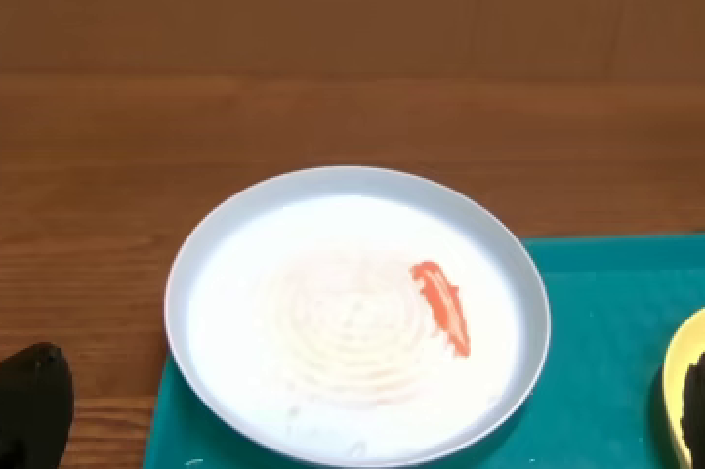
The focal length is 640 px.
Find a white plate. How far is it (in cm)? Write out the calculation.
Pixel: (362, 376)
Edges: (165, 317), (547, 317)
Size in pixels = 547 - 165 = 382 px
Actual size ~ 17.9 cm
Depth = focal length * actual size / size in pixels = 640 * 17.9 / 382 = 30.0 cm
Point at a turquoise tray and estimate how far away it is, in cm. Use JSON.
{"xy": [582, 448], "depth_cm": 27.3}
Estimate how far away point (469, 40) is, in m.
0.617
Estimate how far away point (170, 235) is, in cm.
38.8
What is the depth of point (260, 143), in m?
0.491
